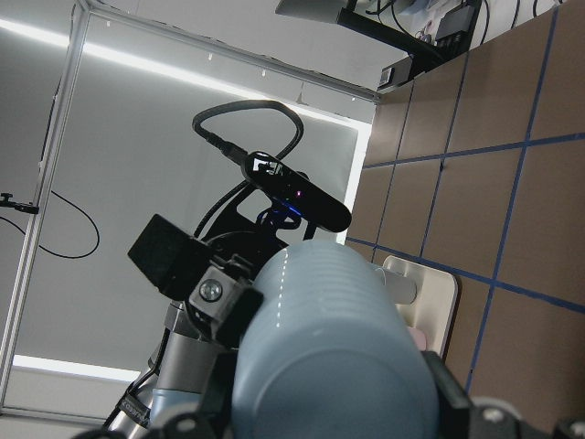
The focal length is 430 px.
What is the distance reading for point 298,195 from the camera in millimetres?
295

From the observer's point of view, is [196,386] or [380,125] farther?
[380,125]

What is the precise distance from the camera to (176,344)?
0.38m

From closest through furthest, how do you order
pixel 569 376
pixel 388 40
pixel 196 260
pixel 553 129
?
1. pixel 196 260
2. pixel 569 376
3. pixel 553 129
4. pixel 388 40

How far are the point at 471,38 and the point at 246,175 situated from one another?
100.4 centimetres

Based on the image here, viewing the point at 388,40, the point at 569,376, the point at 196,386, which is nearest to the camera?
the point at 196,386

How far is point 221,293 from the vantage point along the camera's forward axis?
165mm

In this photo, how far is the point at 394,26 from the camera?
1.27 meters

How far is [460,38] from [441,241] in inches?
22.43

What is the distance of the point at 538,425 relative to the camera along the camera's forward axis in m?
0.57

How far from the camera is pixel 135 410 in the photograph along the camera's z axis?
48.0 centimetres

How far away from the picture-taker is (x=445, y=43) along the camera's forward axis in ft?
3.83

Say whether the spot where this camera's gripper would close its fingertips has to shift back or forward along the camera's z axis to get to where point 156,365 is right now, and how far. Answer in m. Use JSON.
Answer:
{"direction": "forward", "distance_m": 0.320}

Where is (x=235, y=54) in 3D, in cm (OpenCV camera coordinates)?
(-18.4, -51.5, 132.6)

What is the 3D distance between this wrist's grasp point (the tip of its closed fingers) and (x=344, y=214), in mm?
156

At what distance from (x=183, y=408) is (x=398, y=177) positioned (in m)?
0.91

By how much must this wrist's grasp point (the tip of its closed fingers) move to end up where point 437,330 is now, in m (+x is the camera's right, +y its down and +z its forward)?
(0.266, 0.159, 0.668)

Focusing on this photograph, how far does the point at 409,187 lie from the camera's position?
1.07m

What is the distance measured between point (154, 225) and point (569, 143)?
649mm

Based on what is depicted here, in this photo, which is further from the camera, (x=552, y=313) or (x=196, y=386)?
(x=552, y=313)

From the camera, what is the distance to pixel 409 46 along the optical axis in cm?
111.8

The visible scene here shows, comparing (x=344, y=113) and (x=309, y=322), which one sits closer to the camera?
(x=309, y=322)

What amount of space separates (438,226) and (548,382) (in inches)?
15.62

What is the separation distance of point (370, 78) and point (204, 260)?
1.71m

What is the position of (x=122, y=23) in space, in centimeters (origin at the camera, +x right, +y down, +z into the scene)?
(-50.1, -57.4, 124.0)

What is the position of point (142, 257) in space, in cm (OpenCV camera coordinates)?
(-7.0, 1.7, 19.5)

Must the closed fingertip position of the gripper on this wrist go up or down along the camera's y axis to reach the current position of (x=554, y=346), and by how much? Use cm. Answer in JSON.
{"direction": "down", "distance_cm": 11.5}
